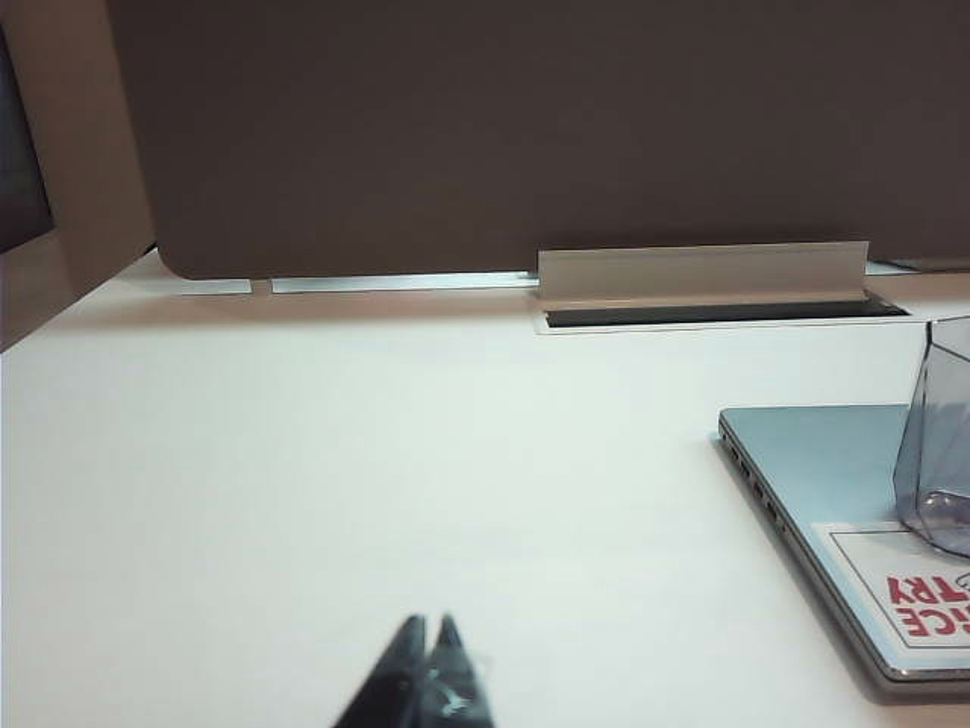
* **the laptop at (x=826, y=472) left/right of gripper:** right
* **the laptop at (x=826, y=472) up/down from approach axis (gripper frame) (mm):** down: 176
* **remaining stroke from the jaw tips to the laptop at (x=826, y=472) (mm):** 267
